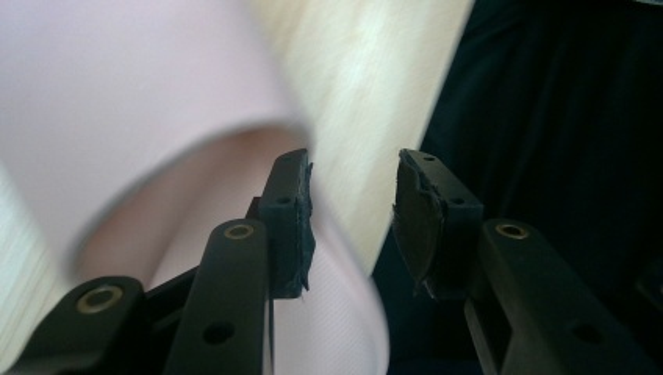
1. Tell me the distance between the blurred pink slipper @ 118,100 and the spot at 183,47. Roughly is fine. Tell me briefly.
36 millimeters or so.
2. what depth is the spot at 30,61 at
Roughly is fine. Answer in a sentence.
The spot at 30,61 sits about 133 millimeters away.
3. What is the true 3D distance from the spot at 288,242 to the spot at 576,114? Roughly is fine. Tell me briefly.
~221 millimeters
